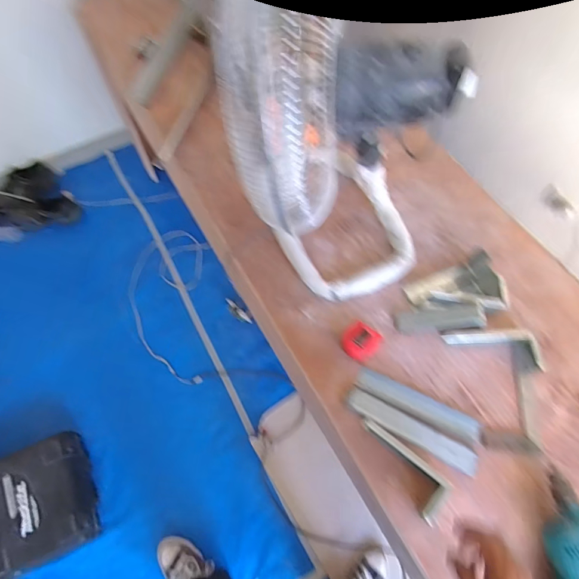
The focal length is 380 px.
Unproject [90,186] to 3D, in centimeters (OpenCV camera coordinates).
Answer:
(-86.9, -45.0, 165.8)

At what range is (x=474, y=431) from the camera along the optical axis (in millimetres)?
661

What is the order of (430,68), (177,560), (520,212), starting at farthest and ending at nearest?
(520,212), (177,560), (430,68)

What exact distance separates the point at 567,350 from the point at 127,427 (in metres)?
1.295

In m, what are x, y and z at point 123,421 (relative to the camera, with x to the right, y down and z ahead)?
(-0.578, 0.460, 1.320)

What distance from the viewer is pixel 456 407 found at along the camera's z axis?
0.688 meters

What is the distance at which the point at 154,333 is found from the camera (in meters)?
1.458

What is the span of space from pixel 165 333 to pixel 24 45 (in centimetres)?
121.8

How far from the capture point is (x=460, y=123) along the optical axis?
1.595 meters

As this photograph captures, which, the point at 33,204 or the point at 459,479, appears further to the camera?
the point at 33,204

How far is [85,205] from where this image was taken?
156.8 centimetres

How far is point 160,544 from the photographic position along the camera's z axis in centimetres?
114.2

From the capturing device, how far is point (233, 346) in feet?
4.786

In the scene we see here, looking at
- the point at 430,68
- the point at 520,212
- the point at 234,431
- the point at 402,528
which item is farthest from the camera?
the point at 520,212

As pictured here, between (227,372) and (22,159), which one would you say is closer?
(227,372)

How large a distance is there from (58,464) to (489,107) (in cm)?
195.7

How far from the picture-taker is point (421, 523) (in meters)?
0.591

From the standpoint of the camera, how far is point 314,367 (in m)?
0.716

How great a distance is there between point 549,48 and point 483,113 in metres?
0.307

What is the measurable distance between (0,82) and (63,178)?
0.384 m

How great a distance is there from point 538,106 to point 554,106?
2.33 inches

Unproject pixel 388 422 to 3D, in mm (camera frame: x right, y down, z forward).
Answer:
(176, 238, 677)

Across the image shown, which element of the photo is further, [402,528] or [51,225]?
[51,225]
